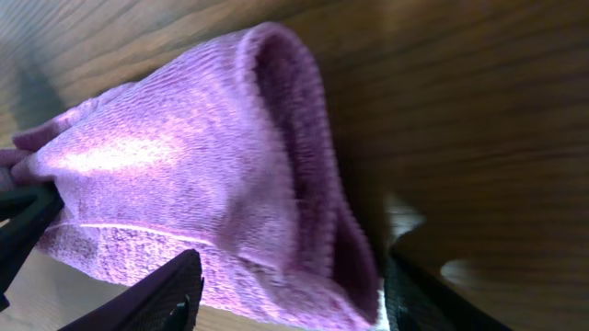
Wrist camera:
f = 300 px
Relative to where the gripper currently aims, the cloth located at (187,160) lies 1.7 inches to the left and 0.9 inches up.
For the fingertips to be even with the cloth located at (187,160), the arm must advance 1.6 inches.
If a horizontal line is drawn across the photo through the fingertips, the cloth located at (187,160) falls above it.
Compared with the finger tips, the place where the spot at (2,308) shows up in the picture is lower.
